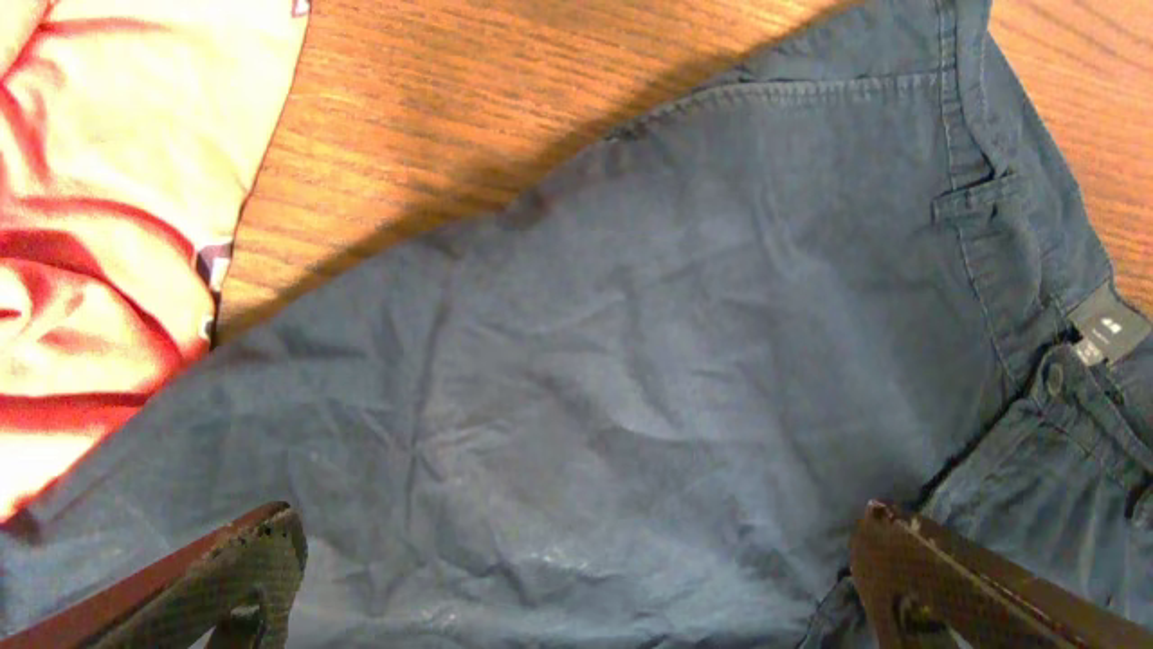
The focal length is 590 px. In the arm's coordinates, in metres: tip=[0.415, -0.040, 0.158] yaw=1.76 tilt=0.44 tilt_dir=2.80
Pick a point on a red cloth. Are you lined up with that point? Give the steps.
Red cloth: pixel (146, 82)
Where the gripper would land: (492, 370)
Gap right in the image: about -0.122 m
Gap up in the image: about 0.108 m
Image right, in the arm's axes = (cos(yaw), sin(yaw)) = (cos(1.76), sin(1.76)) = (-0.188, 0.982)
Image up, in the arm's axes = (-sin(yaw), cos(yaw)) = (-0.982, -0.188)
Move = gap right * image right + gap up * image up = -0.122 * (-0.188, 0.982) + 0.108 * (-0.982, -0.188) = (-0.083, -0.140) m
New position = tip + move = (0.415, -0.040) + (-0.083, -0.140) = (0.332, -0.180) m
Length of the move = sqrt((-0.083)^2 + (-0.140)^2) = 0.163 m
Lined up (within 0.02 m)? 0.163 >= 0.02, so no
